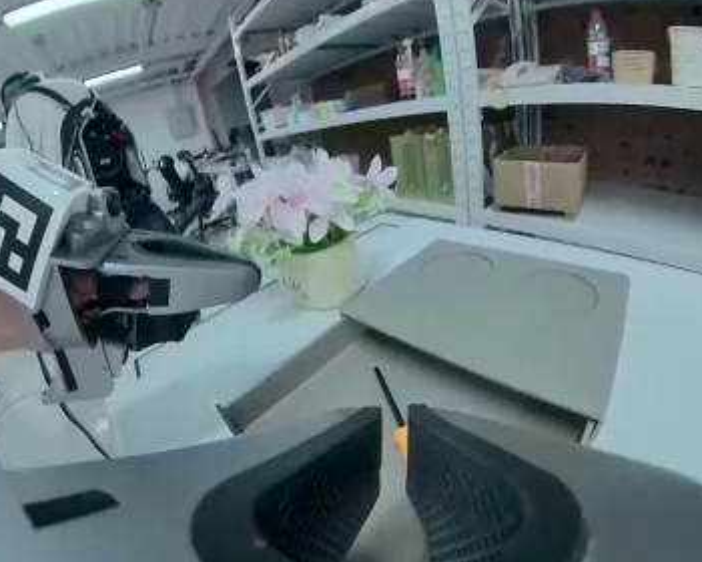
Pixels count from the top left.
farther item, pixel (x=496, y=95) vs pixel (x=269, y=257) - pixel (x=496, y=95)
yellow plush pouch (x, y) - not in this picture
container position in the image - (x=504, y=310)
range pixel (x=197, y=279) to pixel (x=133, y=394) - 0.256 metres
